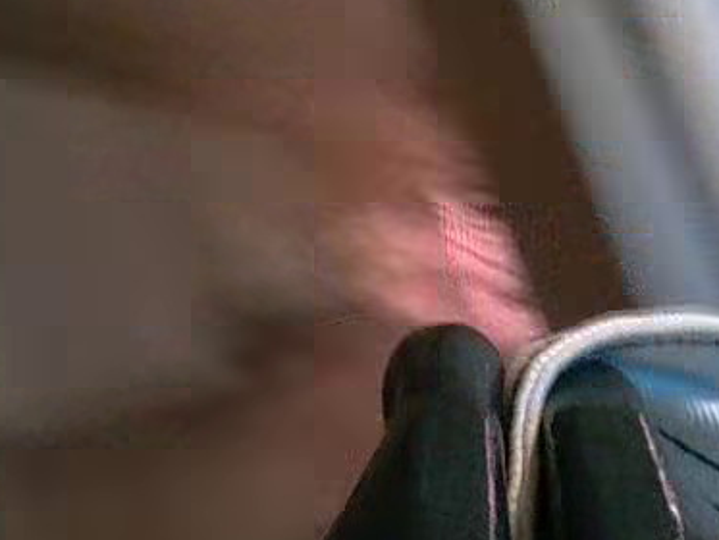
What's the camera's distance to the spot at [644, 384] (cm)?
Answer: 8.7 centimetres
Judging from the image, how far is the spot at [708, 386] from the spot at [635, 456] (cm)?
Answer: 2.8 centimetres
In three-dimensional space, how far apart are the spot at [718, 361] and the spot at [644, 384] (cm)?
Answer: 1.2 centimetres
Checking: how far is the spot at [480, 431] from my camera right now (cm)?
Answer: 7.0 centimetres
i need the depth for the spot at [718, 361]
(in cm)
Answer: 9.1 centimetres
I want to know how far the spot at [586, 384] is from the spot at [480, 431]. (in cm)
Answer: 1.7 centimetres
